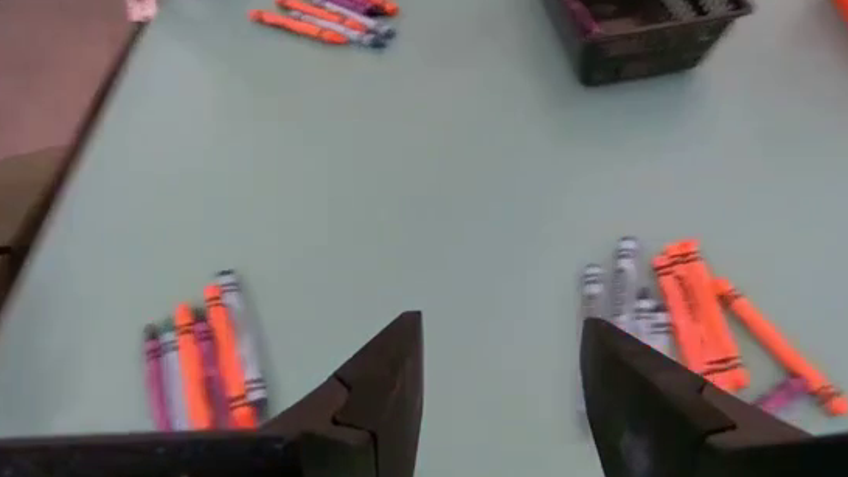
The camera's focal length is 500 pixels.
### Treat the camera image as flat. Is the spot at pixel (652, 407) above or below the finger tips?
Below.

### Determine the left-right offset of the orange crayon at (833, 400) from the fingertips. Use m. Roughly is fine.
Right by 0.17 meters.

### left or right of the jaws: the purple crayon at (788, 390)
Right.

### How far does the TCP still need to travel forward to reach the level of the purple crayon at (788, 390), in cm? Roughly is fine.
11 centimeters.

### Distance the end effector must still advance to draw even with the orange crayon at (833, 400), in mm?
102 millimeters.

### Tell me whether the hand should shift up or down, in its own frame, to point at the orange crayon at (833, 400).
Down.

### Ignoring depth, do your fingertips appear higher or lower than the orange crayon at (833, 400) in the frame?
Higher.

